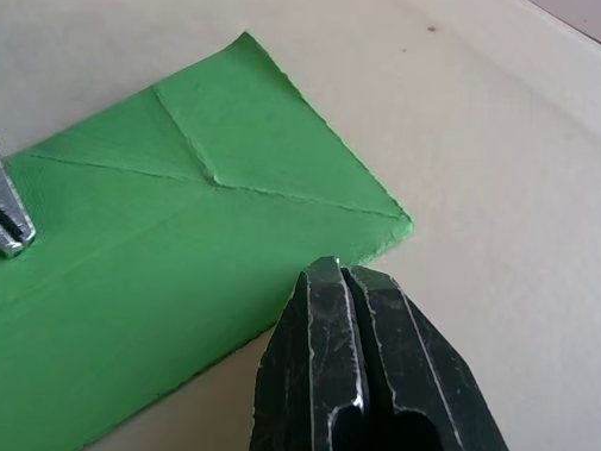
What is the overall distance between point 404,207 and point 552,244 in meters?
0.037

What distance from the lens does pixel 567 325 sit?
0.097 meters

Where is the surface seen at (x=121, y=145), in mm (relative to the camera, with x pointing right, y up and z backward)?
(-47, 21, -123)

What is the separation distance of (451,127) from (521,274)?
4.9 centimetres

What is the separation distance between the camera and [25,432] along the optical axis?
8.6 cm

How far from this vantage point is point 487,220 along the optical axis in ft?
0.373

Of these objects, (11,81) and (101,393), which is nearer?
(101,393)

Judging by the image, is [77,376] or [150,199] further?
[150,199]

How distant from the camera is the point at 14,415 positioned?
0.088 m

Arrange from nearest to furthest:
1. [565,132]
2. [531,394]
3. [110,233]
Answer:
[531,394] < [110,233] < [565,132]

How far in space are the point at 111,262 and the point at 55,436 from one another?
0.036 metres

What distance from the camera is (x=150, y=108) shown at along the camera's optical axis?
13.1 centimetres

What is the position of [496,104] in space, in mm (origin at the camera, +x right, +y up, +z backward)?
(61, 38, -141)

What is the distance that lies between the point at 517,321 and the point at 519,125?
0.217 ft

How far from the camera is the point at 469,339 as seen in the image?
9.5 centimetres

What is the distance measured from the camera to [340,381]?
60 millimetres

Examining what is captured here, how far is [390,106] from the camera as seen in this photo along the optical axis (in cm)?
13.7

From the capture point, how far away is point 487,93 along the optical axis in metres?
0.144

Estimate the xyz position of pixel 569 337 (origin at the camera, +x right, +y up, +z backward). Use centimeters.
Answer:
(5.7, -2.4, -9.6)

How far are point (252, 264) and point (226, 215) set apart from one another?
15 mm

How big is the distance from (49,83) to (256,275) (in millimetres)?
92

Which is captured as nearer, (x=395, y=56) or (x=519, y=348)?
(x=519, y=348)

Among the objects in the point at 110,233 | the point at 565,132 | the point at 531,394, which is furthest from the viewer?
the point at 565,132
